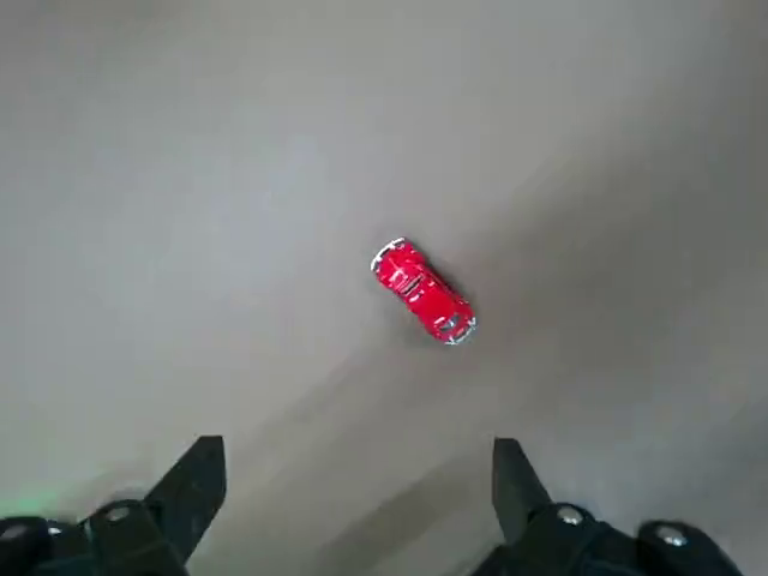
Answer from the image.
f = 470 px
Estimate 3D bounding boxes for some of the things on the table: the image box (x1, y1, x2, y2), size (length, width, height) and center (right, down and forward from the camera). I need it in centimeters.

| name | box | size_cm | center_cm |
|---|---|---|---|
| red toy car | [371, 238, 476, 344] | [11.5, 4.4, 3.2] | [4.0, 0.4, 44.4] |

